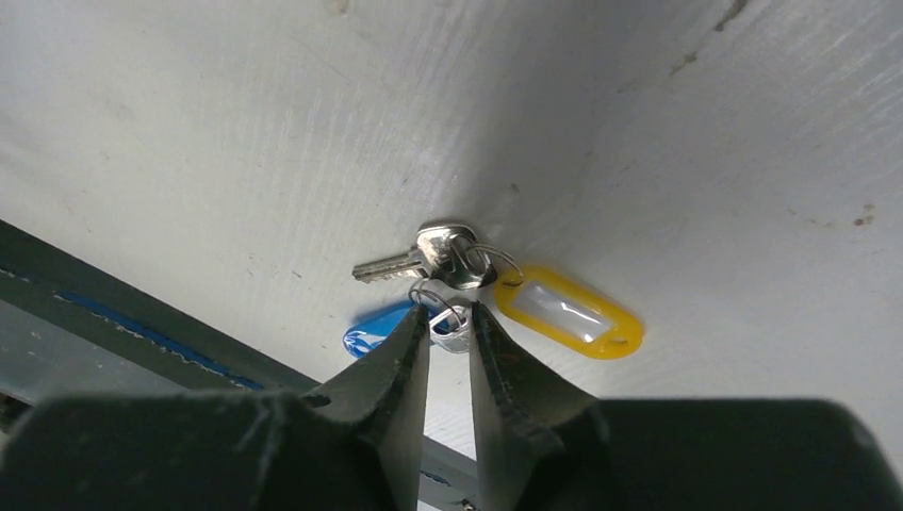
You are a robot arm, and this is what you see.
Operator: If you measured the yellow-tagged key near <549, 303> with a tape, what would you get along its longest side in cm?
Robot: 4.8
Operator: What's the z-distance of the yellow-tagged key near <549, 303> from the camera in cm?
Robot: 13.7
